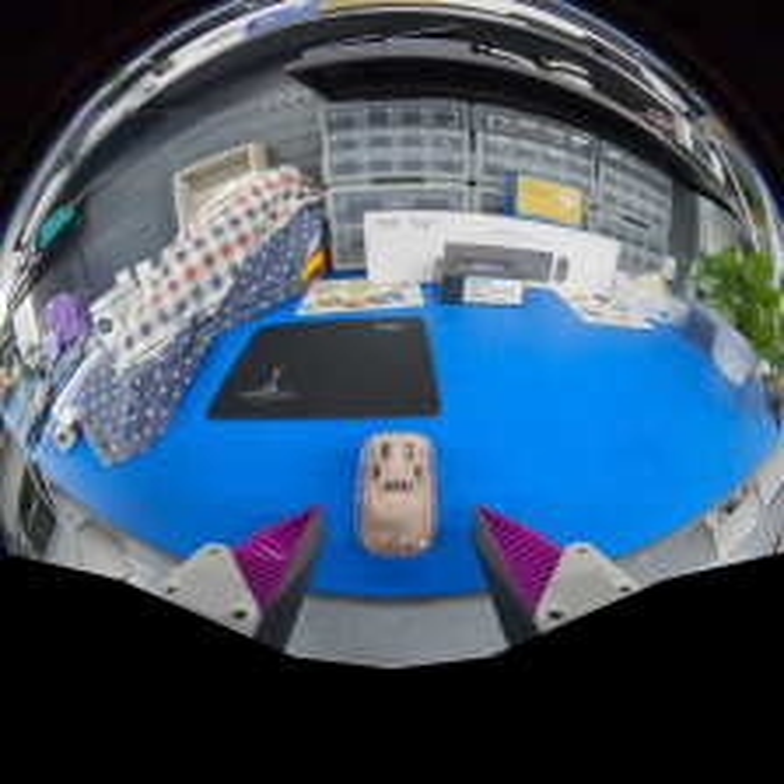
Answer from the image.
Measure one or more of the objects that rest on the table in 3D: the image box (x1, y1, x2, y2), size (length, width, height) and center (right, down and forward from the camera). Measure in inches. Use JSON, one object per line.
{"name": "beige computer mouse", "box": [357, 430, 438, 556], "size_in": [3.8, 2.2, 0.8], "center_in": [0.1, 3.0, 8.7]}

